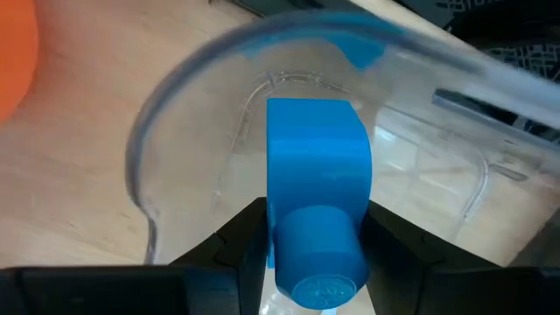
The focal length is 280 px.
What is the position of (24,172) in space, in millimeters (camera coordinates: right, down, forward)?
(-140, 7, 151)

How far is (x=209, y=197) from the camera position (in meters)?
0.161

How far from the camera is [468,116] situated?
14.7 centimetres

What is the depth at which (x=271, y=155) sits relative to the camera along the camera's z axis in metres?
0.081

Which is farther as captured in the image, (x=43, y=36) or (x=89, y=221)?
(x=89, y=221)

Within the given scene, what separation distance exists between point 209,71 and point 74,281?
0.119 meters

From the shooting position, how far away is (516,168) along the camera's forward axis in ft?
0.531

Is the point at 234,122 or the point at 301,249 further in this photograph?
the point at 234,122

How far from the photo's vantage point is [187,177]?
0.512 ft

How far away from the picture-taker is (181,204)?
6.36 inches

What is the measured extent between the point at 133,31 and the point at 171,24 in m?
0.018

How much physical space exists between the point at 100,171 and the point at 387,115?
157 mm

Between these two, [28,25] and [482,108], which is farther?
[482,108]

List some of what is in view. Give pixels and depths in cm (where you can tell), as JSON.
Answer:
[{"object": "blue brick", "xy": [317, 187], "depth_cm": 8.3}, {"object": "clear bin", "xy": [188, 105]}]

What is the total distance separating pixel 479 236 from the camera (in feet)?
0.585

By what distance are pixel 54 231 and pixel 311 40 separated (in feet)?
0.593

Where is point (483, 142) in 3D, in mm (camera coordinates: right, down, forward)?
(112, -10, 155)

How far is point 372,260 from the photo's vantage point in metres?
0.083
